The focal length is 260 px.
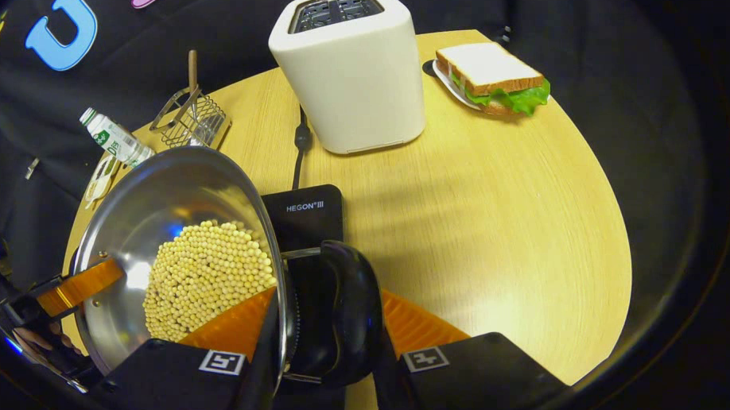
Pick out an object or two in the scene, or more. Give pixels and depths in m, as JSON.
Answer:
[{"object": "sandwich", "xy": [495, 76], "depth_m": 0.227}, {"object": "white toaster", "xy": [351, 73], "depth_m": 0.178}, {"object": "soybeans", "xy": [203, 268], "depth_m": 0.193}, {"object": "cooktop", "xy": [303, 211], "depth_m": 0.203}]

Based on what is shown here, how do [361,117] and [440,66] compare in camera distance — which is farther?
[440,66]

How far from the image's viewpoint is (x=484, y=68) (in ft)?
0.778

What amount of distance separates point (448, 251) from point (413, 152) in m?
0.126

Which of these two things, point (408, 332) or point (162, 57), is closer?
point (408, 332)

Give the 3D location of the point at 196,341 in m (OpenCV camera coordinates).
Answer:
(-0.062, 0.065, 0.070)

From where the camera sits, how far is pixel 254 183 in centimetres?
30.4

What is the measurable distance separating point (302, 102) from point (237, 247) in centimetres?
16.5

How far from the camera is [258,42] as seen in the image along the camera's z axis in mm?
474

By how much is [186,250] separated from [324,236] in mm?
150

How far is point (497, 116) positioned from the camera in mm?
263

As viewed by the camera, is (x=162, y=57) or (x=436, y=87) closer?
(x=436, y=87)

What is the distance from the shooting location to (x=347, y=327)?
3.75 inches

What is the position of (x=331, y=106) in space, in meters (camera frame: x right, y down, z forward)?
(-0.028, -0.100, 0.212)

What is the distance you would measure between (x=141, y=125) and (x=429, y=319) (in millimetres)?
975

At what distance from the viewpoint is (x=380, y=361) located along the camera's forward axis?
7.8 cm

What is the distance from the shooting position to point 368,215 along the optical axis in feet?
0.816

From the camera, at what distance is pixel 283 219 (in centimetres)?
20.3
